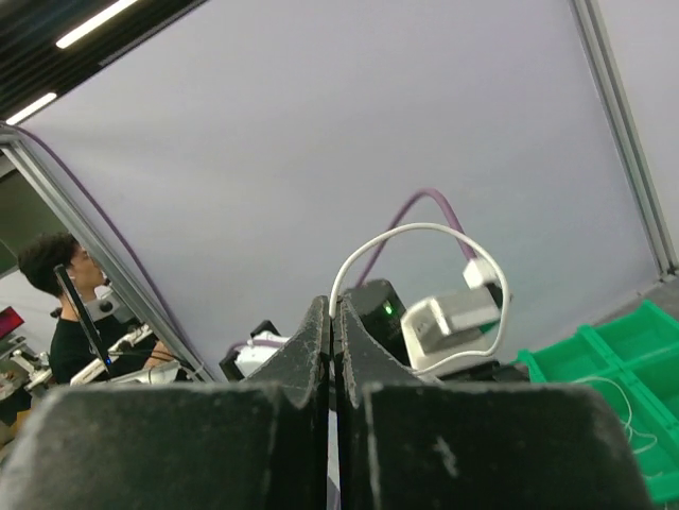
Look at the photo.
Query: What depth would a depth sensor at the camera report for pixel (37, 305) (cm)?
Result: Maybe 393.8 cm.
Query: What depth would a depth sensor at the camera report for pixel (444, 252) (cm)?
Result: Maybe 89.2 cm.
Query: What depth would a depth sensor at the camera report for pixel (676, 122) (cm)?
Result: Maybe 73.5 cm.
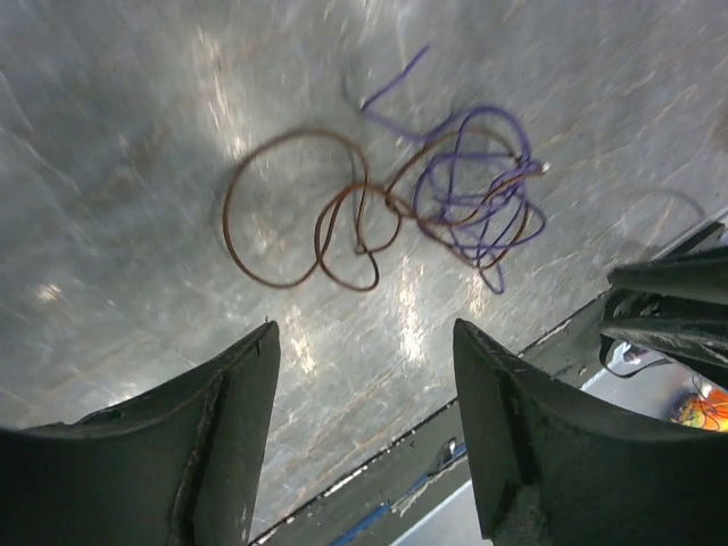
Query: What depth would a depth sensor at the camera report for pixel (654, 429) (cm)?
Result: Maybe 5.6 cm.
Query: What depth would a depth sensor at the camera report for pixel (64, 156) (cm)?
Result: Maybe 12.6 cm.
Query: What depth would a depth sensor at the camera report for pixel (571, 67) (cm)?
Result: Maybe 23.5 cm.
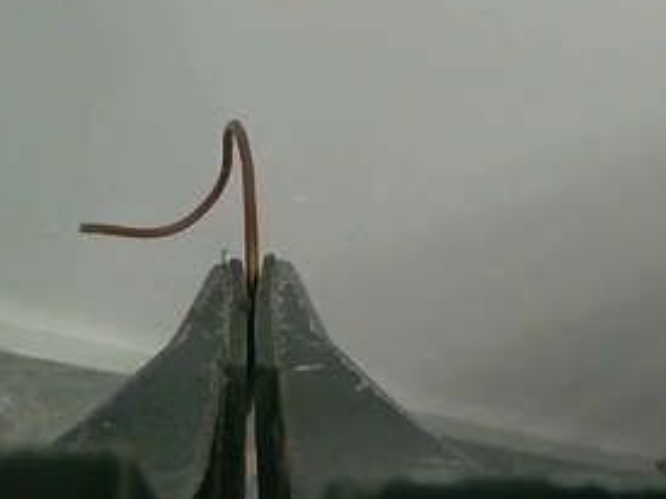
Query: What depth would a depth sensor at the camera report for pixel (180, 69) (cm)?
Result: Maybe 53.4 cm.
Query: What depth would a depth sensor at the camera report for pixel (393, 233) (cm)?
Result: Maybe 68.1 cm.
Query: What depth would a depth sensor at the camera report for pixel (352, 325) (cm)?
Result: Maybe 75.5 cm.
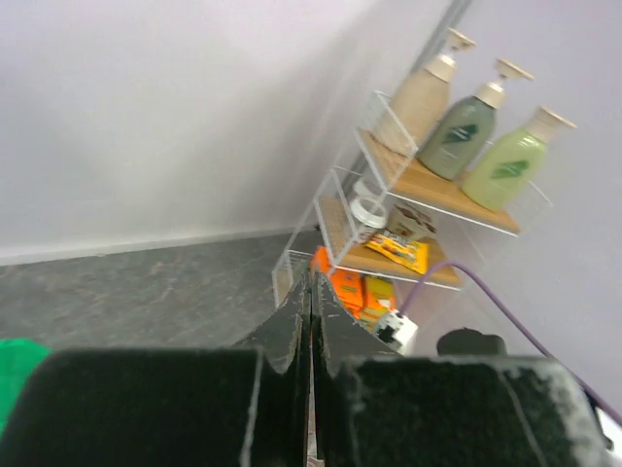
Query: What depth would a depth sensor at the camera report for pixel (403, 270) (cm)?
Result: Maybe 71.6 cm.
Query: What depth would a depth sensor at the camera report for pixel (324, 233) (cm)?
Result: Maybe 71.3 cm.
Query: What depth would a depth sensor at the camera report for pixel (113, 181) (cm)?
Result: Maybe 68.2 cm.
